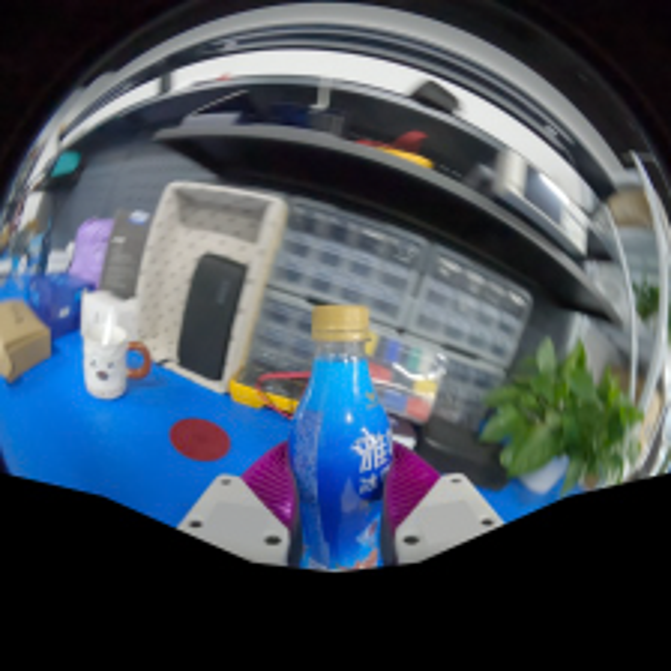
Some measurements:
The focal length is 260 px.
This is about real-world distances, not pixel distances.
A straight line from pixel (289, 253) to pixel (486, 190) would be 50.7 centimeters long.
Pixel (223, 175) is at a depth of 75.6 centimeters.
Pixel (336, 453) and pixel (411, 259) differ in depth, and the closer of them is pixel (336, 453).
